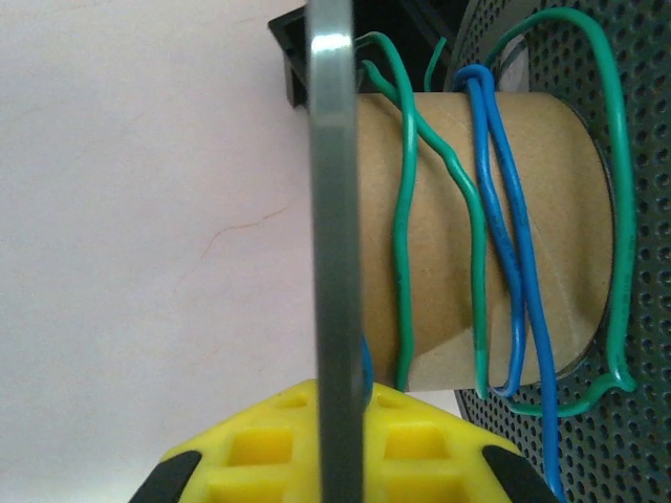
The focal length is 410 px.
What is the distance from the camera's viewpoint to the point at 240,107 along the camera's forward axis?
0.41m

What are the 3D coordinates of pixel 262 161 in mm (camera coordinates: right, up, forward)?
(-71, 85, 396)

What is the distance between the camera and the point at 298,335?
14.37 inches

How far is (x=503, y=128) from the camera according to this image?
95 mm

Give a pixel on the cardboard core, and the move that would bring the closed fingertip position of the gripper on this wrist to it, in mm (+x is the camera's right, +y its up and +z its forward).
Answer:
(571,210), offset (52, 44, -1)

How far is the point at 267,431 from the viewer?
7.2cm

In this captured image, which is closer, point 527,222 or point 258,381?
point 527,222

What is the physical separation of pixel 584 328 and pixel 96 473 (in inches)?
15.15

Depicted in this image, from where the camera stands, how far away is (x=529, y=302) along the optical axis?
0.300 feet

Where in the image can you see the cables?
(402,262)

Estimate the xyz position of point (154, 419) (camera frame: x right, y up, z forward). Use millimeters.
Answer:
(-153, -142, 345)

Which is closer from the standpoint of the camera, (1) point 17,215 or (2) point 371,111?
(2) point 371,111

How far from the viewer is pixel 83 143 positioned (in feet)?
1.28

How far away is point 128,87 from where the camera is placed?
405 millimetres

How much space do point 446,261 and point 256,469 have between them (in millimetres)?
60

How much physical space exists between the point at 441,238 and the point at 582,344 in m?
0.04

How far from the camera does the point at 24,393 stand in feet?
1.12

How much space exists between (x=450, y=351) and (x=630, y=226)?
0.05 meters

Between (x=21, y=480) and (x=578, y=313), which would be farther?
(x=21, y=480)
